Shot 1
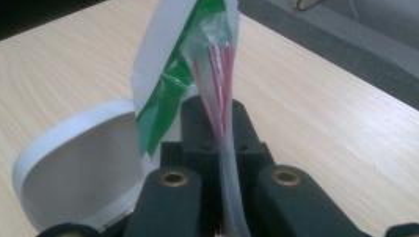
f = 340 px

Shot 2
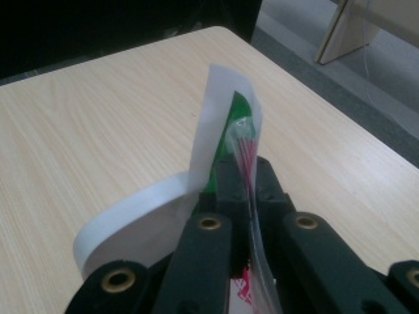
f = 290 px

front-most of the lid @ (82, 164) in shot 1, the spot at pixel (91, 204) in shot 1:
the lid @ (82, 164) in shot 1
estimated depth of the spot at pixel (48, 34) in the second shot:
65 cm
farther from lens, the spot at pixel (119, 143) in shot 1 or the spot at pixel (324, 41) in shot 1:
the spot at pixel (324, 41) in shot 1
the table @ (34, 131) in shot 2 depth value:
36 cm
